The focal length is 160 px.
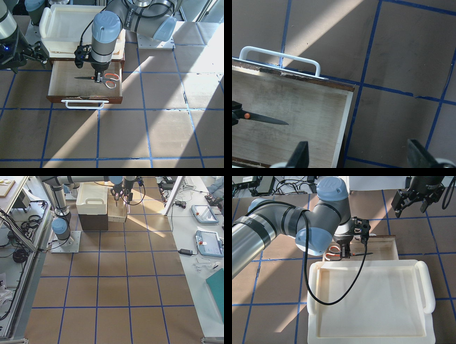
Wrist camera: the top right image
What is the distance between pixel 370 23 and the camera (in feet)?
1.445

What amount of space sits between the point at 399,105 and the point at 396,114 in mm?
27

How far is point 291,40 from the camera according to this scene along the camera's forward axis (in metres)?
0.457

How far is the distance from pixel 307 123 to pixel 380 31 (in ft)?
1.001

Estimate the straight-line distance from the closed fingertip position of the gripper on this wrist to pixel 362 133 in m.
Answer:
0.344

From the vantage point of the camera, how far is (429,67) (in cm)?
45.2

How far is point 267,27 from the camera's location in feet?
1.489

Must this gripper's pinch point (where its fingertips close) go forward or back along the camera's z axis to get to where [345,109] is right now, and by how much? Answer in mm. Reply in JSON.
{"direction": "forward", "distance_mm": 165}

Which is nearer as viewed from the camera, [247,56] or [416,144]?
[416,144]

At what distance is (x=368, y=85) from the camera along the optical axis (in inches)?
18.39

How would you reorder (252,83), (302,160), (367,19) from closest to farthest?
(302,160) → (252,83) → (367,19)

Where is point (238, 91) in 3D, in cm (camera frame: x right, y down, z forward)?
(-24.0, 1.5, 36.6)

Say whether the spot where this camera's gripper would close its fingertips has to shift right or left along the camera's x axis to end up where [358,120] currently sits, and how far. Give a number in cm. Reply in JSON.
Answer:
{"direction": "right", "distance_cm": 3.1}

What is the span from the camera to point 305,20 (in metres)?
0.447

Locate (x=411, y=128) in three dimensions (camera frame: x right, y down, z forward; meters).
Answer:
(0.199, 0.131, 0.481)

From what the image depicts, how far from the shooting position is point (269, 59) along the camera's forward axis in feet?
1.536

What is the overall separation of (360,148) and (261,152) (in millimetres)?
274

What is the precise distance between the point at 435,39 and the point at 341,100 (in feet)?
1.012

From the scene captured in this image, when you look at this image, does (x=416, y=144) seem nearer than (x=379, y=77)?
Yes

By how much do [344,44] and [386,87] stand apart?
0.171 m

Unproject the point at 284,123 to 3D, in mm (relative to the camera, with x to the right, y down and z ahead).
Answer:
(-128, 82, 346)

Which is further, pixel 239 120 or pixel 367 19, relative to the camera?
pixel 367 19

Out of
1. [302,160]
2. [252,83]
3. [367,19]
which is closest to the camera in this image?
[302,160]

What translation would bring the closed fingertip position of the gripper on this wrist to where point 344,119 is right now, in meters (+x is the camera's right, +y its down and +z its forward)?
(-0.014, 0.010, 0.161)

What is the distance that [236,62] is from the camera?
0.974ft

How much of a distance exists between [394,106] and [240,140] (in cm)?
40.3

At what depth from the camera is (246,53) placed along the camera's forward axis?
331 millimetres
